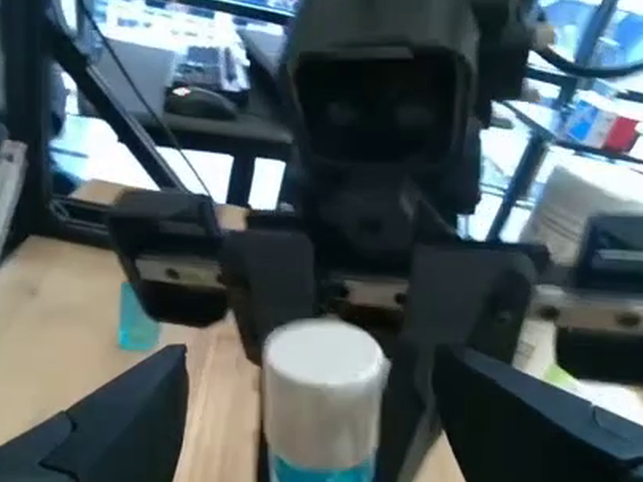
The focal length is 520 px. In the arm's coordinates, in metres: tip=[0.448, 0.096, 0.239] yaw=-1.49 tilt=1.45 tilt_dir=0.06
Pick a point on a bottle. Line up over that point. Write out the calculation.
Bottle: pixel (320, 463)
Where the gripper would land: (321, 359)
Gap right in the picture ≈ -0.001 m
Gap up in the picture ≈ -0.020 m
Picture right, in the arm's axes = (cos(yaw), sin(yaw)) = (cos(-1.49), sin(-1.49)) = (0.081, -0.997)
Picture up, in the arm's axes = (-sin(yaw), cos(yaw)) = (0.997, 0.081)
Move = gap right × picture right + gap up × picture up = -0.001 × (0.081, -0.997) + (-0.020) × (0.997, 0.081) = (-0.020, -0.001) m
Goal = tip + move = (0.448, 0.096) + (-0.020, -0.001) = (0.428, 0.095) m
Length of the move = √((-0.020)² + (-0.001)²) = 0.02002 m
Lined up to begin with (within 0.02 m)? 0.02002 ≥ 0.02, so no
